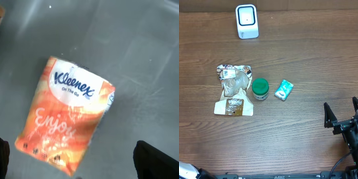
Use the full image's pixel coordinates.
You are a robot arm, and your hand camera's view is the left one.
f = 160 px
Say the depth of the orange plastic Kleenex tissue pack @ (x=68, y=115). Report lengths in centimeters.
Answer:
11.1
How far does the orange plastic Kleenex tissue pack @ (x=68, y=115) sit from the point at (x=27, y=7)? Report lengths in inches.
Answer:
3.9
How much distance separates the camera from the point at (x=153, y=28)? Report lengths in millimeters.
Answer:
138
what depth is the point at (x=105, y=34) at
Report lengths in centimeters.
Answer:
13.9
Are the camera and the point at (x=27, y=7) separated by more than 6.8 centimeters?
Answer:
yes
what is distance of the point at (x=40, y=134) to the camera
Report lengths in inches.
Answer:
4.4
